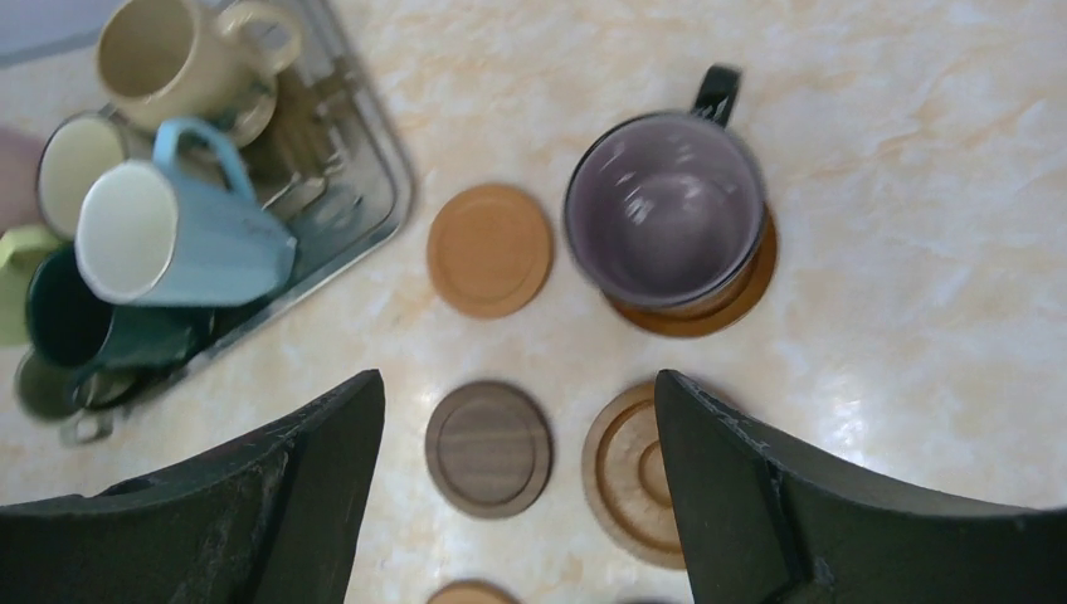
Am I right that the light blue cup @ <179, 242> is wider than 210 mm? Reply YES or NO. NO
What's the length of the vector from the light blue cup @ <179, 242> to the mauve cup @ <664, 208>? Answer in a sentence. They're about 284 mm apart.
